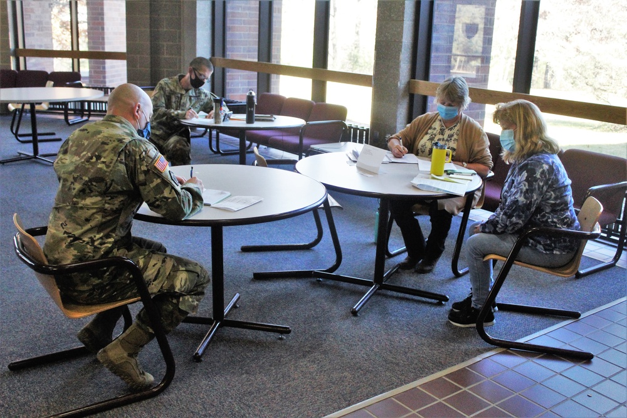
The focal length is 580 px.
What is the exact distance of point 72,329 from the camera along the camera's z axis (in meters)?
2.74

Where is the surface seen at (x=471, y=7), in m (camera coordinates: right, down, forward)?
(1.36, -1.73, 4.96)

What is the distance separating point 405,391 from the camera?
2324 mm

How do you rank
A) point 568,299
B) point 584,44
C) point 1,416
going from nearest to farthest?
point 1,416 → point 568,299 → point 584,44

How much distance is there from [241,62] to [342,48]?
6.03 feet

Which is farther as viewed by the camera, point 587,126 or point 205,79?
point 205,79

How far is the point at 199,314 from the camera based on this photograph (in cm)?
295

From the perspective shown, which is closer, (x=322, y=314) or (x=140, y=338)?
(x=140, y=338)

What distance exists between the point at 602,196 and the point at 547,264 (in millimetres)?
1279

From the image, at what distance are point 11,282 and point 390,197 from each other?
84.9 inches

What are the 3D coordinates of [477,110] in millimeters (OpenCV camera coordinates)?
(1447, -869, 5094)

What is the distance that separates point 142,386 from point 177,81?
3551 millimetres

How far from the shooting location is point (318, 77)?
21.2ft

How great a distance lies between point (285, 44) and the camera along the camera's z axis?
7.25 meters

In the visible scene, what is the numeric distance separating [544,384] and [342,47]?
4714 mm

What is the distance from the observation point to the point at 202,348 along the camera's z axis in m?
2.54

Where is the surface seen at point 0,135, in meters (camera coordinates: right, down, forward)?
(-4.24, -1.00, 7.81)

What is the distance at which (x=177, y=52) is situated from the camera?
8.18 metres

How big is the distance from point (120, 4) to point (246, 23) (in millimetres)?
3128

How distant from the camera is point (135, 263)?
2.11 meters

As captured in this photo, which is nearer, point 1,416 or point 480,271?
point 1,416

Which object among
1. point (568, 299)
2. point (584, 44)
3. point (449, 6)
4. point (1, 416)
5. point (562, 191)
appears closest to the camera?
point (1, 416)

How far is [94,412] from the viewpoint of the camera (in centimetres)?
212
